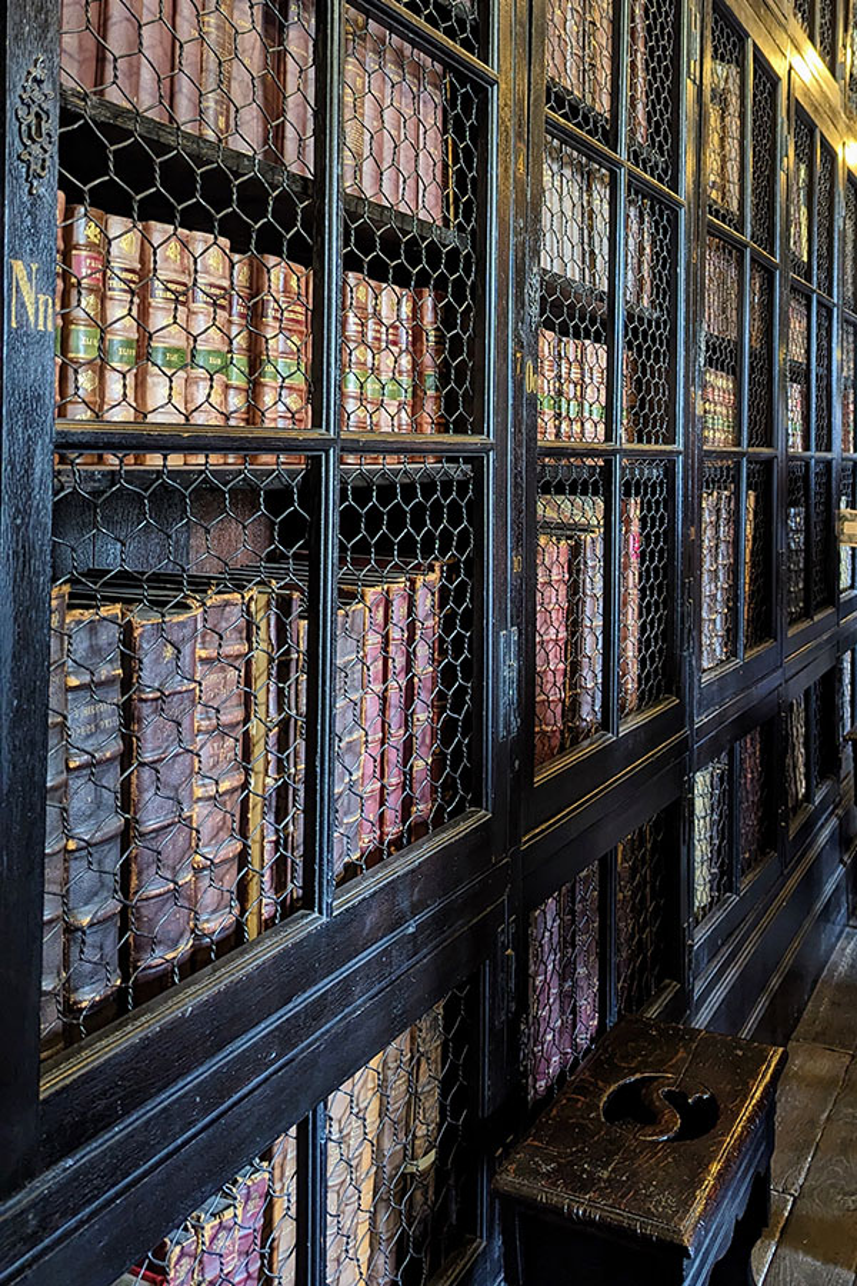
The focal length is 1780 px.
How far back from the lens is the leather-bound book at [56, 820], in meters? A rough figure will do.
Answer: 1.49 m
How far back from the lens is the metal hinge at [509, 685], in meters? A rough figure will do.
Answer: 2.10 m
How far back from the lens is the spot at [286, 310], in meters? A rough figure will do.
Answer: 1.75 m
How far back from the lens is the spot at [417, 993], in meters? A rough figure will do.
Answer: 1.92 m
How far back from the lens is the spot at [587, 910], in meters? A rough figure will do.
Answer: 2.55 m
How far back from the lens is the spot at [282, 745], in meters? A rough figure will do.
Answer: 1.76 m
